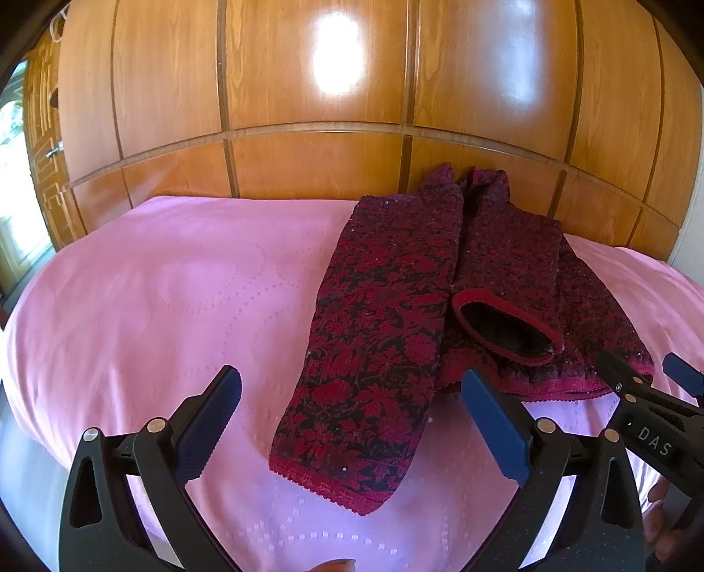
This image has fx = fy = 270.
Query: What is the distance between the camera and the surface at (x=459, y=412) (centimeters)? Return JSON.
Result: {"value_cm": 18.3}
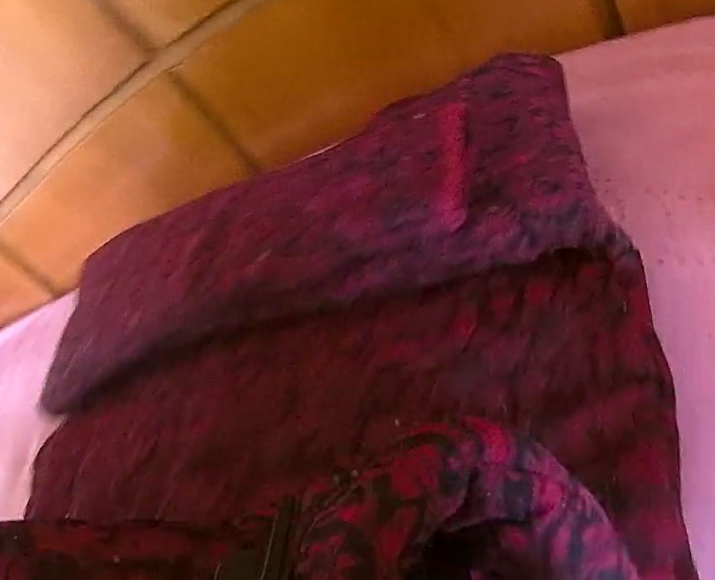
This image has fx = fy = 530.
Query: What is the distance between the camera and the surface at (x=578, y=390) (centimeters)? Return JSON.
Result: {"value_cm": 15.9}
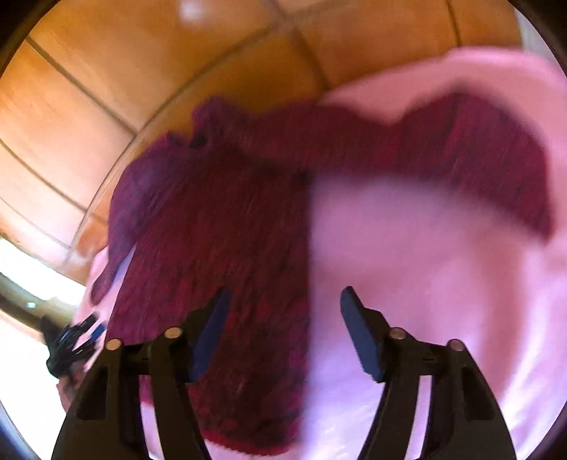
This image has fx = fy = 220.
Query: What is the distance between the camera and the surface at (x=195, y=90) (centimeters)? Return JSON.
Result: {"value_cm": 40.3}
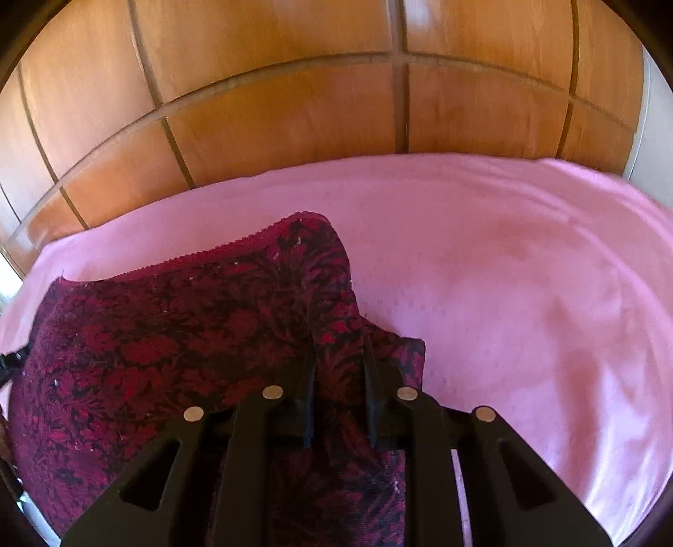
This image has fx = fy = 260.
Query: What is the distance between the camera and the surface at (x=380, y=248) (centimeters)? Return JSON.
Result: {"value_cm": 21.6}
